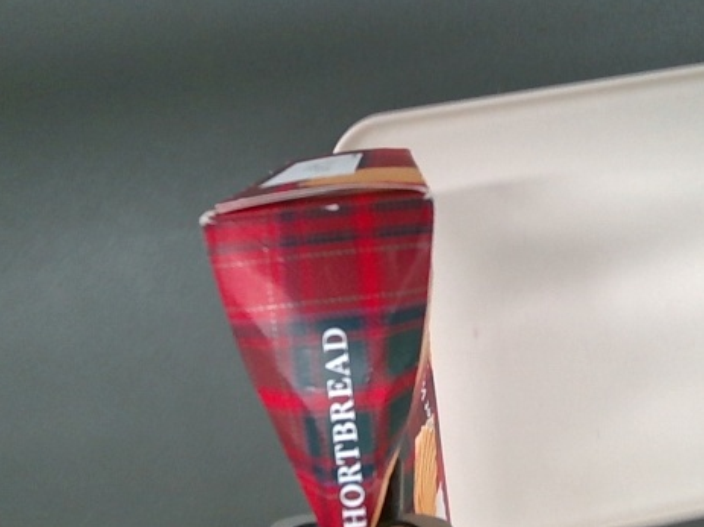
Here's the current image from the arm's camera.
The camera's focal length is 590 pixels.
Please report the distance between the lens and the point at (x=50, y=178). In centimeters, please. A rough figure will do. I'd estimate 33 cm.
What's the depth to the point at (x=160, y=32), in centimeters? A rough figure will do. That's 33 cm.
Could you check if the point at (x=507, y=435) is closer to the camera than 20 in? yes
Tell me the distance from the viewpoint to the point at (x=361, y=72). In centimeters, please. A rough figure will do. 32 cm from the camera.
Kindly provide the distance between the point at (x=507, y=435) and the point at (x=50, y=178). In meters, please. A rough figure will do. Around 0.29 m.
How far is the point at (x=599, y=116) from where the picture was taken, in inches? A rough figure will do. Roughly 13 in.
